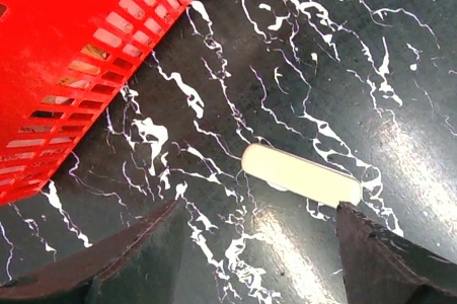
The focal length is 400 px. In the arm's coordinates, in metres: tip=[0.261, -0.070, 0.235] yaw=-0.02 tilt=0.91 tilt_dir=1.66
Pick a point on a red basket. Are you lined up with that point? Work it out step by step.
Red basket: pixel (58, 0)
Spot straight below the gripper: (290, 188)
Error right in the image ≈ -0.130 m
Error up in the image ≈ 0.112 m
Image right, in the arm's axes = (cos(yaw), sin(yaw)) = (cos(-0.02), sin(-0.02)) = (1.000, -0.020)
Image up, in the arm's axes = (-sin(yaw), cos(yaw)) = (0.020, 1.000)
Move = error right · image right + error up · image up = -0.130 · (1.000, -0.020) + 0.112 · (0.020, 1.000) = (-0.128, 0.115) m
Target = tip + move = (0.261, -0.070) + (-0.128, 0.115) = (0.133, 0.045) m
Length of the move = √((-0.128)² + 0.115²) = 0.172 m
Lined up (within 0.02 m)? 0.172 ≥ 0.02, so no
